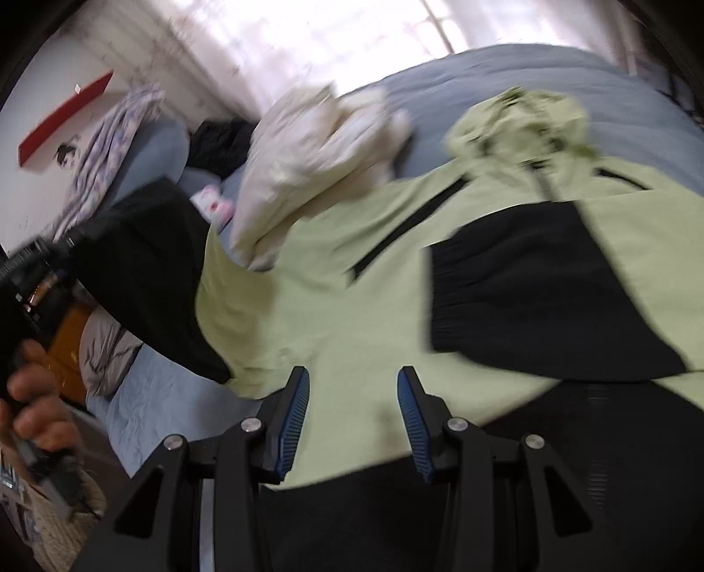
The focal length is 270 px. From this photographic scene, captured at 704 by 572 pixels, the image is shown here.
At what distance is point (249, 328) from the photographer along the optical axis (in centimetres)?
30.2

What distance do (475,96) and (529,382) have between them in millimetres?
554

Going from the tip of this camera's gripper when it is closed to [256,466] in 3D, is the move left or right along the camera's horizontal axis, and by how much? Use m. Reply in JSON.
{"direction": "left", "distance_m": 0.028}

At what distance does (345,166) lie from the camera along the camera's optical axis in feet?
0.930

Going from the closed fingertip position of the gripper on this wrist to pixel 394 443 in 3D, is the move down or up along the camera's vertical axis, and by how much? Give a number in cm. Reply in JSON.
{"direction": "down", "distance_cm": 7.2}

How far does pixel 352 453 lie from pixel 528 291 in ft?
0.640

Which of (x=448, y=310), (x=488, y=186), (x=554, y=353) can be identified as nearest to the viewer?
(x=554, y=353)

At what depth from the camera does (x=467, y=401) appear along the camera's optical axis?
0.582 feet

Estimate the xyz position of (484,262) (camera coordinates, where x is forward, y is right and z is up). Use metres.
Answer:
(0.227, 0.121, 0.037)

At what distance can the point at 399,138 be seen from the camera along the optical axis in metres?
0.375

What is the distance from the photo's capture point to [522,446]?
6.1 cm

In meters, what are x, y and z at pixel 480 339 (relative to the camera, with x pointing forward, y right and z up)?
(0.196, 0.100, -0.029)

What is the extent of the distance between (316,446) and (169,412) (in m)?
0.343

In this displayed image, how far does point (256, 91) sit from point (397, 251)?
127.6 centimetres

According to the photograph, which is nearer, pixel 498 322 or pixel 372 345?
pixel 498 322

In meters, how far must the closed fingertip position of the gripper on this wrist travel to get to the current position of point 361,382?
0.104

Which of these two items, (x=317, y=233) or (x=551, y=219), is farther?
(x=317, y=233)

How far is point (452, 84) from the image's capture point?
18.85 inches

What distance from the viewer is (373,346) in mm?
241

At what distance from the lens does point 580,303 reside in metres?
0.157

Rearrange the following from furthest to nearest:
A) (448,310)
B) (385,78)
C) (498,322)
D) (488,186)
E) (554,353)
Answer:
(385,78), (488,186), (448,310), (498,322), (554,353)

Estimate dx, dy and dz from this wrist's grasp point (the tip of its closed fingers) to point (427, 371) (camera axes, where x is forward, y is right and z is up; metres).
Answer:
(0.077, 0.059, -0.019)

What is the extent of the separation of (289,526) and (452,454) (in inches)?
7.89

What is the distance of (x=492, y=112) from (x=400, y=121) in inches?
6.44

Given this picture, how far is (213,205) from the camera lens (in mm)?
638

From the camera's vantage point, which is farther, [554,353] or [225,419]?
[225,419]

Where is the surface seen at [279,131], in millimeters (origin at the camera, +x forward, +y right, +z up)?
(351, -116, 268)
